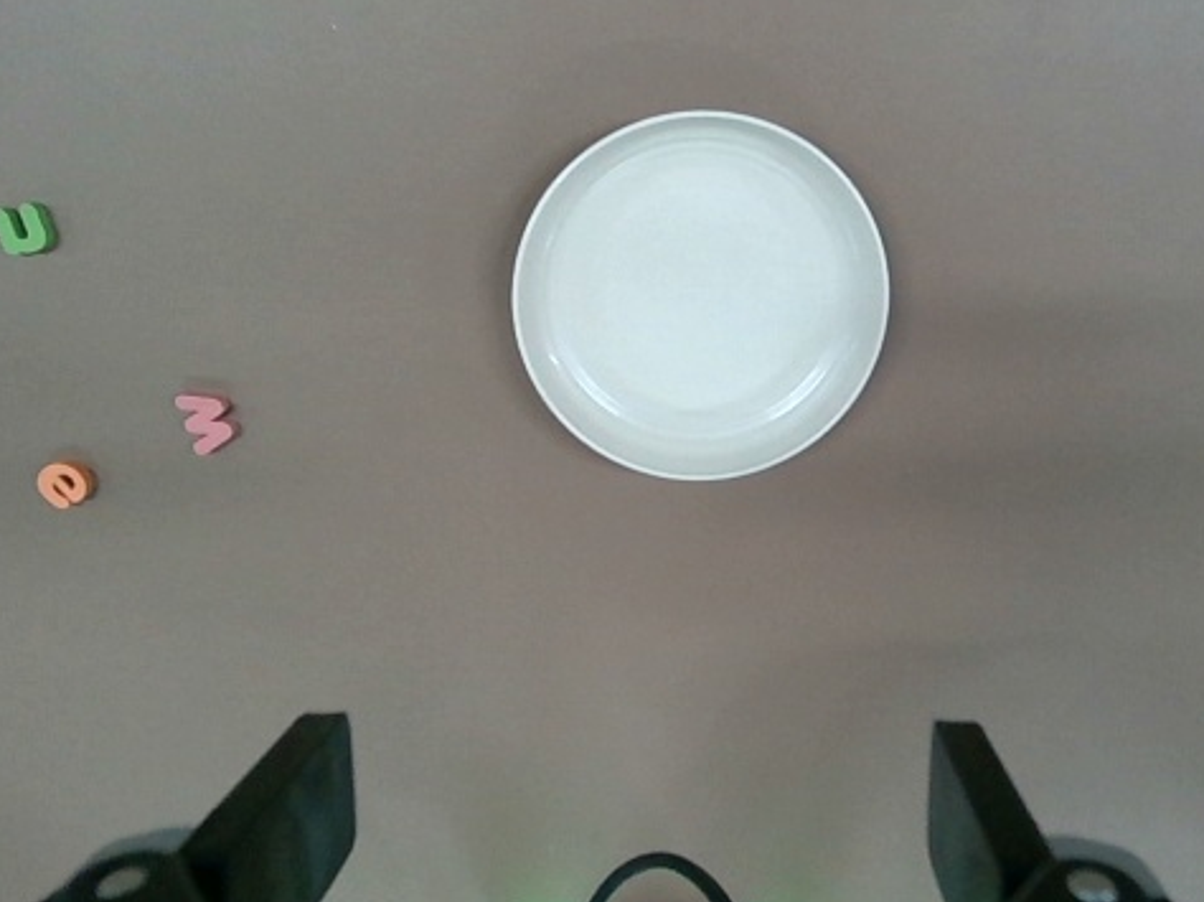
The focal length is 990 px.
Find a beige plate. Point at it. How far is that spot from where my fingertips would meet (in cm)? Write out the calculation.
Where the fingertips would meet: at (650, 743), depth ≈ 16.4 cm
Beige plate: at (702, 290), depth ≈ 53.7 cm
Forward = object depth − fingertip depth = 53.7 − 16.4 = 37.3 cm
Right of the fingertips ≈ 0.4 cm
Down from the fingertips ≈ -11.1 cm
Distance = √(forward² + right² + down²) = √(37.3² + 0.4² + (-11.1)²) = 38.9 cm
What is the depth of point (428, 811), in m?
0.634
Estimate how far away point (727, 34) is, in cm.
50.1
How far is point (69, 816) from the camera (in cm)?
61.7
